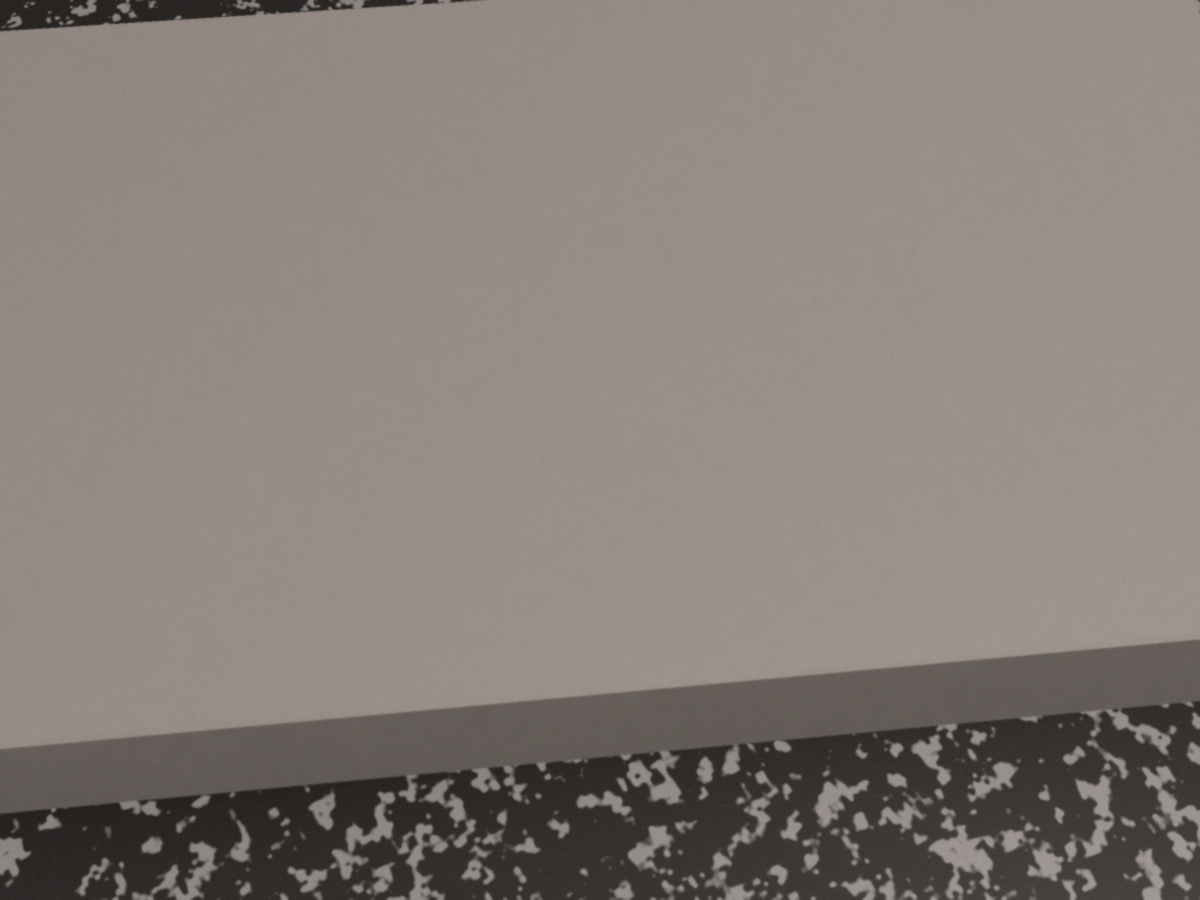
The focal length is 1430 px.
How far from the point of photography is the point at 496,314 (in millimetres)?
254

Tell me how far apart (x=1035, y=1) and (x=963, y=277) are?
0.248ft

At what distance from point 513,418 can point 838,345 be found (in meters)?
0.059

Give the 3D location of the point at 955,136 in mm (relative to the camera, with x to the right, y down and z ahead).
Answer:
(69, -61, 276)

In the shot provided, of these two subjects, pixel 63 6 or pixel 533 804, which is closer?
pixel 533 804

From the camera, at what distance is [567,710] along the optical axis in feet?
0.731

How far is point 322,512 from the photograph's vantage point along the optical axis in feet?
0.765

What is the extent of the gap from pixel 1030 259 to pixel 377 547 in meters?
0.129

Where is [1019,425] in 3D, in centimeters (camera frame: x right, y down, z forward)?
(7.1, -0.4, 24.3)

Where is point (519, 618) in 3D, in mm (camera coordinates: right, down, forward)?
(-13, 26, 224)

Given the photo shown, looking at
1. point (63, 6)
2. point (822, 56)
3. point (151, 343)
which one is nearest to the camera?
point (151, 343)

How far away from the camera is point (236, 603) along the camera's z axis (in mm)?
225

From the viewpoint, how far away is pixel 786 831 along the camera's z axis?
0.782 feet

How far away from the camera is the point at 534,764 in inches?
9.60

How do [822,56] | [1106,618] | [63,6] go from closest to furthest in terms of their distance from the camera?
[1106,618], [822,56], [63,6]

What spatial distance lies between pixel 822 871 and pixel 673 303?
0.100 metres

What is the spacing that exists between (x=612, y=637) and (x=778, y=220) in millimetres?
89

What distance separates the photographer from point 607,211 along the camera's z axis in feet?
0.873

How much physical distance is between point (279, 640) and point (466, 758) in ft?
0.126

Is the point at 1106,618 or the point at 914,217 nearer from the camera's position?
the point at 1106,618

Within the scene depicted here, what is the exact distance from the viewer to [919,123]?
0.278 m

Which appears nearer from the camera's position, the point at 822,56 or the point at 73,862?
the point at 73,862

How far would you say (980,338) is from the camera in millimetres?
252
